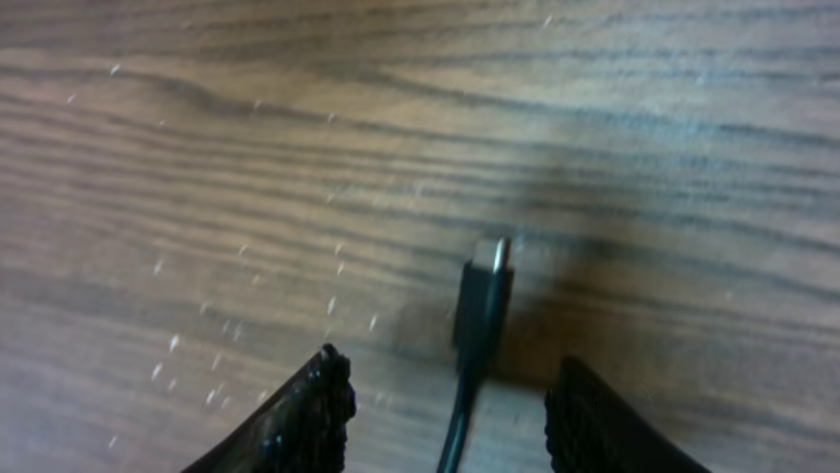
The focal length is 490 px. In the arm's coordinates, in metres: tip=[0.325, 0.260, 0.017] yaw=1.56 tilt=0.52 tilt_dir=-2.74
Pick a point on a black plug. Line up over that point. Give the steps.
Black plug: at (482, 302)
Spot straight below the gripper: (484, 345)
Gap right in the picture: about 0.000 m
Gap up in the picture: about 0.011 m
Picture right, in the arm's axes = (cos(yaw), sin(yaw)) = (cos(1.56), sin(1.56)) = (0.011, 1.000)
Picture up, in the arm's axes = (-sin(yaw), cos(yaw)) = (-1.000, 0.011)
Move = gap right * picture right + gap up * picture up = 0.000 * (0.011, 1.000) + 0.011 * (-1.000, 0.011) = (-0.011, 0.000) m
Target = tip + move = (0.325, 0.260) + (-0.011, 0.000) = (0.314, 0.260) m
Distance to move = sqrt((-0.011)^2 + 0.000^2) = 0.011 m
Lined up already (within 0.02 m)? 0.011 < 0.02, so yes
